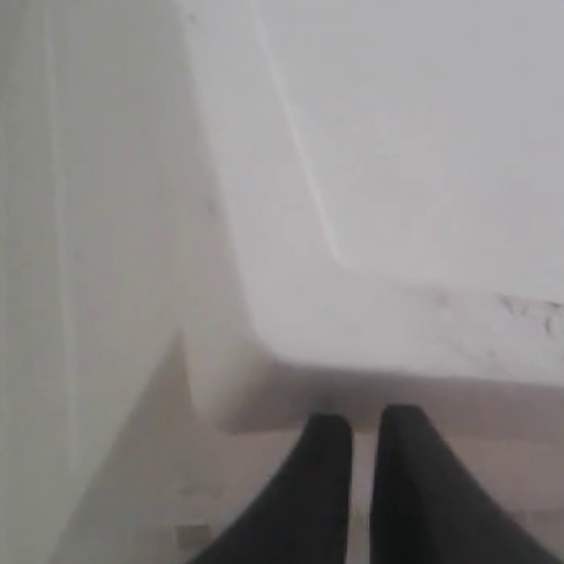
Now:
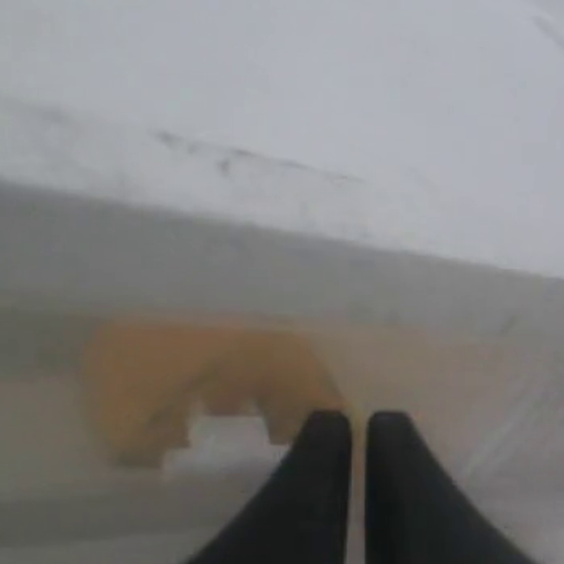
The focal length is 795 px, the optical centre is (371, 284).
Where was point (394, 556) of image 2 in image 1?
on the gripper
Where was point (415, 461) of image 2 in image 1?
on the gripper
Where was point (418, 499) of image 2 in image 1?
on the gripper
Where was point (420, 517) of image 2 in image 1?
on the gripper
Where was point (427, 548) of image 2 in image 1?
on the gripper
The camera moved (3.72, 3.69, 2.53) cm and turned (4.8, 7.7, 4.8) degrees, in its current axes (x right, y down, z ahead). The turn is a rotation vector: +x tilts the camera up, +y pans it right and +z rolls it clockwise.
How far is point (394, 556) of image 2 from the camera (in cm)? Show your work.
In image 1: it moves with the camera, so can't triangulate
Depth ≈ 7.5 cm
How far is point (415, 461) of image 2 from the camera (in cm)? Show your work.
In image 1: it moves with the camera, so can't triangulate
Depth ≈ 9.8 cm
